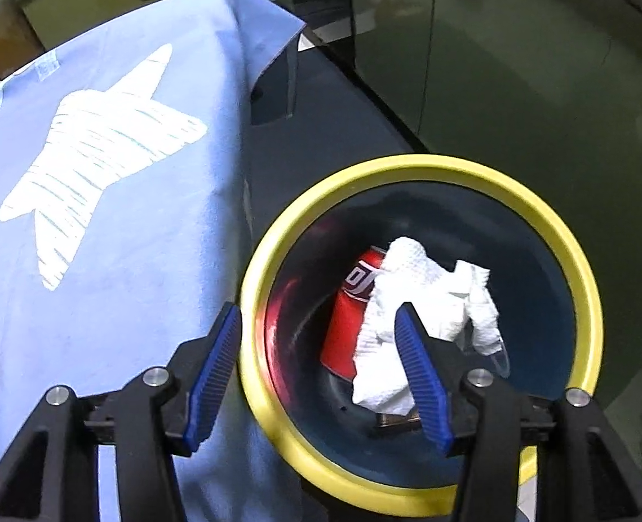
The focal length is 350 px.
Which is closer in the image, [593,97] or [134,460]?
[134,460]

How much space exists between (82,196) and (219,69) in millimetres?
147

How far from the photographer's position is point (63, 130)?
242 millimetres

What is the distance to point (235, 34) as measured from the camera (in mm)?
269

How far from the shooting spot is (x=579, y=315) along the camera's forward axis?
18.6cm

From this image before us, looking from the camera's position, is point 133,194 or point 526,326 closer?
point 133,194

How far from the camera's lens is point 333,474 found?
0.522 feet

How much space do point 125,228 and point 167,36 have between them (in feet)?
0.730

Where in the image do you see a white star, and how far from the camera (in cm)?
(96, 154), 21.9 cm

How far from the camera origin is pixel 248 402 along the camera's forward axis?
178mm

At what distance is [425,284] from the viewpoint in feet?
0.851

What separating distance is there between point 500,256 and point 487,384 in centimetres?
20.8

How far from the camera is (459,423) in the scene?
0.067 metres

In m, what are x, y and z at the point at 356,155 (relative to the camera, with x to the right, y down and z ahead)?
(0.117, -0.344, 1.095)

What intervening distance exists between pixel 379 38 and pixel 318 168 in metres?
0.466

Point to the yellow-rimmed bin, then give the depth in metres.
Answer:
(535,199), 0.216 metres

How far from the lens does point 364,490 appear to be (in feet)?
0.501

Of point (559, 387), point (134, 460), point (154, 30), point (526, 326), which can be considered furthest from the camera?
point (154, 30)

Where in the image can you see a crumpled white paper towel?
(423,300)

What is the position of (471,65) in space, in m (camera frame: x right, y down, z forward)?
(0.329, -0.412, 0.611)

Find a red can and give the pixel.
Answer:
(355, 306)
